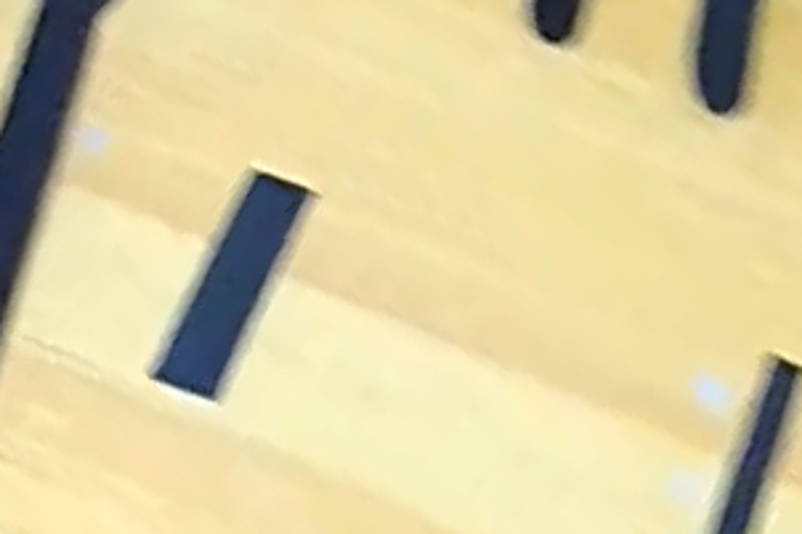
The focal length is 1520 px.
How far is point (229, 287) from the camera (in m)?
0.41
